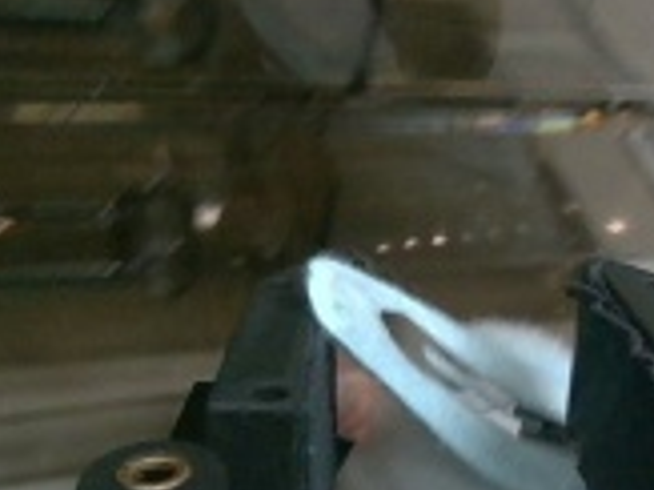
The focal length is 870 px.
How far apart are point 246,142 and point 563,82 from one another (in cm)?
4.0

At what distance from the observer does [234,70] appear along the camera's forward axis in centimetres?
9.6

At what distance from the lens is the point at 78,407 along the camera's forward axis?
0.479 feet

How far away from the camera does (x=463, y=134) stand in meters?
0.111

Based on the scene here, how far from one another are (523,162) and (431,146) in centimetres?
1.5

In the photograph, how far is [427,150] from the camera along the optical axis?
11.2cm

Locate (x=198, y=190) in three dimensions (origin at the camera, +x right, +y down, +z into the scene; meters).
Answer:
(-0.015, -0.006, 0.108)

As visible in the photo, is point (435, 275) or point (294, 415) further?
point (435, 275)

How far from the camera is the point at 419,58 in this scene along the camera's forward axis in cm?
10.1

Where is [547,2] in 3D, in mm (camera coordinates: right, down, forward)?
(25, -27, 99)

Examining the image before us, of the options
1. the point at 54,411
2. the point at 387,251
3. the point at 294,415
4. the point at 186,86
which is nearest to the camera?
the point at 294,415

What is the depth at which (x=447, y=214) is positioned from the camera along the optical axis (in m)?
0.122

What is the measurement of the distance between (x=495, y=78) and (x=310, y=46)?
24 millimetres

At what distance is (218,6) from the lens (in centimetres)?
9.0

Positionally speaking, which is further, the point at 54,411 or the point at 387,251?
the point at 54,411

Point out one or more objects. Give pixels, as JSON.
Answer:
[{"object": "pale round disc", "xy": [431, 375]}]

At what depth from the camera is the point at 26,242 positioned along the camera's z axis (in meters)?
0.102

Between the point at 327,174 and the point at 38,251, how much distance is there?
36 mm
